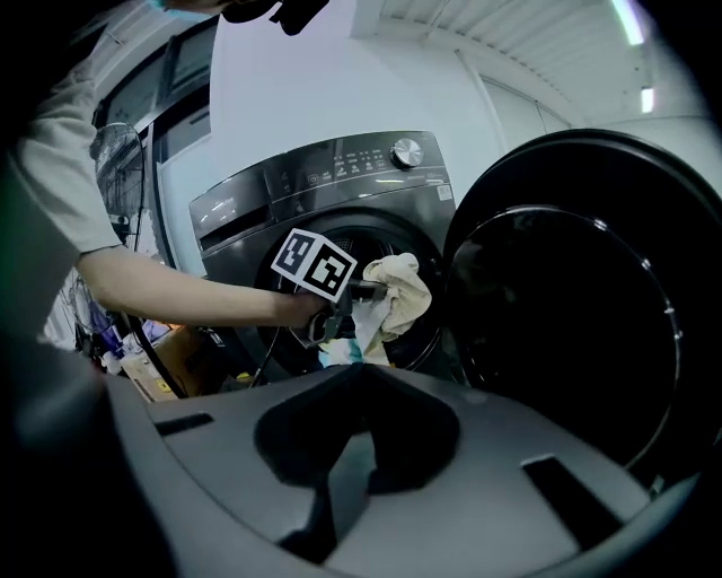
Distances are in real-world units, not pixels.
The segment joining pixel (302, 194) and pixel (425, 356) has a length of 496 mm.
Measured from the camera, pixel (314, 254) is 193 mm away.
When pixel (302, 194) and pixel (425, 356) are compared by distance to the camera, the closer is pixel (302, 194).
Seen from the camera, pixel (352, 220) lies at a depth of 325 mm.
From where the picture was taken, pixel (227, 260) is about 297 mm away.
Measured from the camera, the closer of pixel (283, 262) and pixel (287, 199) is pixel (283, 262).
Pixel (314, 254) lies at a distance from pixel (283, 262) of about 49 mm.
